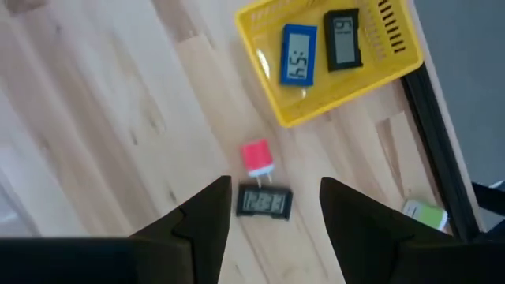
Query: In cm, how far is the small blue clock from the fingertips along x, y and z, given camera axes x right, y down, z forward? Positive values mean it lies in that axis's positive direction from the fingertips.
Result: (3.7, -13.1, 15.9)
